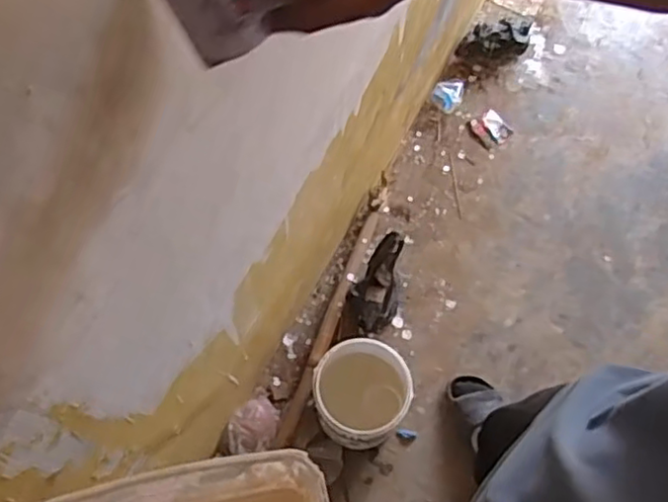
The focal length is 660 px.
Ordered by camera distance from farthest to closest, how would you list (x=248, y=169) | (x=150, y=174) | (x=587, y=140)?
(x=587, y=140) → (x=248, y=169) → (x=150, y=174)

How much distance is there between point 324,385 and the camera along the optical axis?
47.46 inches

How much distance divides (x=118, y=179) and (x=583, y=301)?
116.7cm

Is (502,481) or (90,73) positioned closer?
(90,73)

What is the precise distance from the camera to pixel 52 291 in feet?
1.716

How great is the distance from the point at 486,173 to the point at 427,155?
0.481 ft

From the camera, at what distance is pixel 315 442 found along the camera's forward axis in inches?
52.21

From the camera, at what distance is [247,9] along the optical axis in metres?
0.488

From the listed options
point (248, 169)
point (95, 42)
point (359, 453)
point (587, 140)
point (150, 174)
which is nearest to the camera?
point (95, 42)

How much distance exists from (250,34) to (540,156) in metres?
1.207

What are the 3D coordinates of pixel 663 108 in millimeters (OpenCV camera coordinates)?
(826, -358, 1647)

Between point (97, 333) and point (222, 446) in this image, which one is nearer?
point (97, 333)

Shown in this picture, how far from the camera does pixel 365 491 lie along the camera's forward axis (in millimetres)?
1288

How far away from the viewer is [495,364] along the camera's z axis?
4.568 feet

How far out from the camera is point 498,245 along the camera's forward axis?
148.4 centimetres

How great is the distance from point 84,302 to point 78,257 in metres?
0.049

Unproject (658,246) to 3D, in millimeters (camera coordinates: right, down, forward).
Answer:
(733, -10, 1484)

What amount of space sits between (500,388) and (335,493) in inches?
15.85

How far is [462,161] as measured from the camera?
62.04 inches

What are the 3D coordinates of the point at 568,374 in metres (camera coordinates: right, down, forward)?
(0.492, 0.258, 1.378)

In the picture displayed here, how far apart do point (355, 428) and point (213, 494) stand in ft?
2.766

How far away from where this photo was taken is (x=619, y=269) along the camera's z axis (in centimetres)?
146.1

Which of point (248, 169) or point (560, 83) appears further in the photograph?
point (560, 83)
